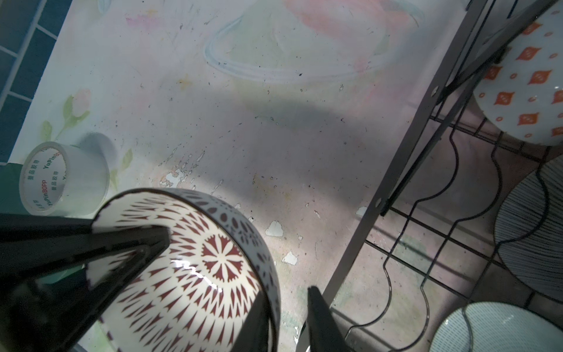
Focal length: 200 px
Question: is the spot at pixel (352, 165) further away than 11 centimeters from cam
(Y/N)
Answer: Y

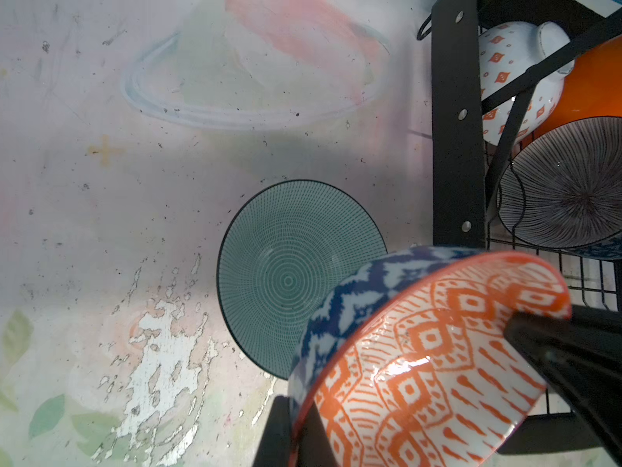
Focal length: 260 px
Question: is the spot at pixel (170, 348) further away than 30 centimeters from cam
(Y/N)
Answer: N

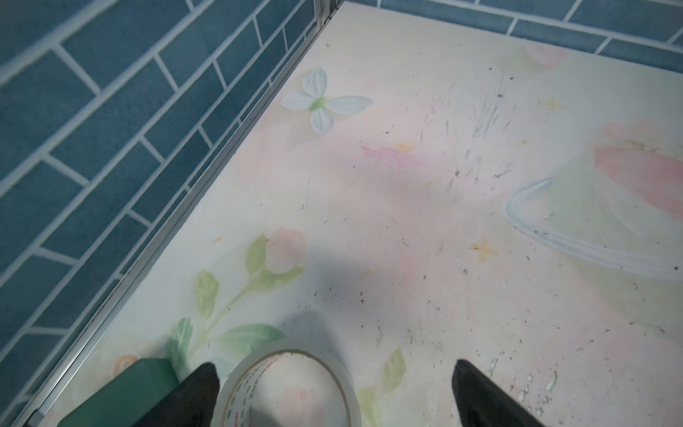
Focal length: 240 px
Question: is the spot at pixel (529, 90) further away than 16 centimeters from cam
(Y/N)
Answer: Y

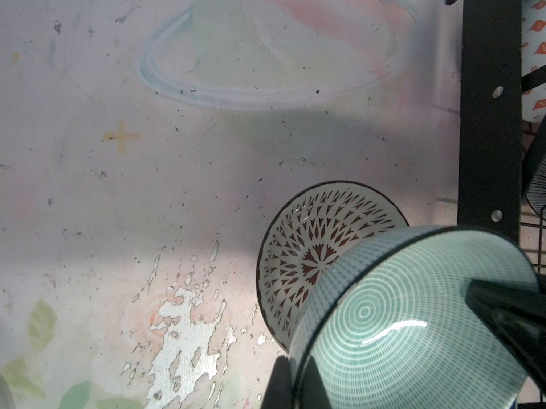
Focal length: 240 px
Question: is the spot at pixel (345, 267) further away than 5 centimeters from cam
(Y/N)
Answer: Y

